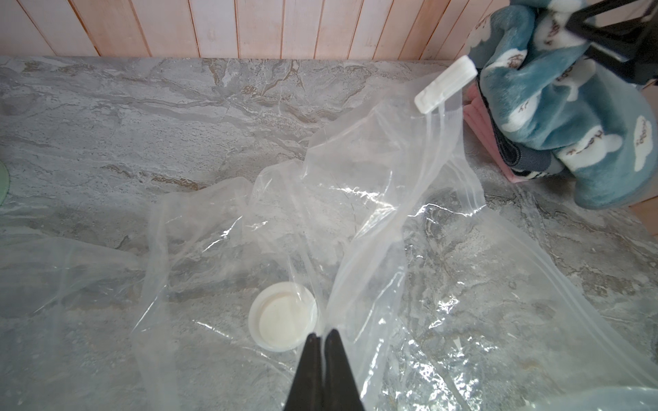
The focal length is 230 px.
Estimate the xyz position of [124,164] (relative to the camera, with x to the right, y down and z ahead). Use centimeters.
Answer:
(-22.6, -4.9, 26.2)

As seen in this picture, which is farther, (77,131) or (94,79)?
(94,79)

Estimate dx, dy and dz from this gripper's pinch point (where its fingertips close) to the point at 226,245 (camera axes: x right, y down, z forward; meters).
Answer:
(-0.105, -0.015, 0.156)

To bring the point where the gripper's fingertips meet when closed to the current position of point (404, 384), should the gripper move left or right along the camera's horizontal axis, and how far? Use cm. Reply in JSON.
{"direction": "right", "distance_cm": 8.4}

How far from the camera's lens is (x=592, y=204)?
0.375m

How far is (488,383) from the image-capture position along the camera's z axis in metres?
0.256

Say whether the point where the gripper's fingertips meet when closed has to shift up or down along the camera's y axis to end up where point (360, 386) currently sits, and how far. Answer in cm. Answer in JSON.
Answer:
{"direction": "down", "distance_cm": 11.2}

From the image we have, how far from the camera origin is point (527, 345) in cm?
28.7

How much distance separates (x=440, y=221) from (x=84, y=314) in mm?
409

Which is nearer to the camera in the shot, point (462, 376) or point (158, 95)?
point (462, 376)

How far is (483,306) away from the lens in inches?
11.62

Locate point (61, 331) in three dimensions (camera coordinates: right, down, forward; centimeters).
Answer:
(-21.9, 9.5, 19.2)

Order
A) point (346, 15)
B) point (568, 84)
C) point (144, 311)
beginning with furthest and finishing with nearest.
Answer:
point (346, 15), point (568, 84), point (144, 311)

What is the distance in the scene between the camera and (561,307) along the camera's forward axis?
1.066 feet

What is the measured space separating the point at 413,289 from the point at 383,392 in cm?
10.7

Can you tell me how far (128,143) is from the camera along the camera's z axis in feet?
0.898

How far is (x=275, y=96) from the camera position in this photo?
0.360 m

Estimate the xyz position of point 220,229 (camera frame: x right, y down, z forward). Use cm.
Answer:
(-11.5, 2.0, 25.7)

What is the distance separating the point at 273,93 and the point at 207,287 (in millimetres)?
280

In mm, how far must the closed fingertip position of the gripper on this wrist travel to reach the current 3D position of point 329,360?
19

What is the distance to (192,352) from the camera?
20.6 cm

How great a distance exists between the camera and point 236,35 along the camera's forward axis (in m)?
0.374

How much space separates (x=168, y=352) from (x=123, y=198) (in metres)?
0.157

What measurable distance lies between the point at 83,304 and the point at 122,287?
1.15 inches

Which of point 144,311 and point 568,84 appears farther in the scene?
point 568,84

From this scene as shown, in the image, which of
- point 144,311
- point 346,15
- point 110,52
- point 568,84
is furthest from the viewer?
point 346,15

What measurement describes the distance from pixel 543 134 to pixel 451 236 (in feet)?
0.591
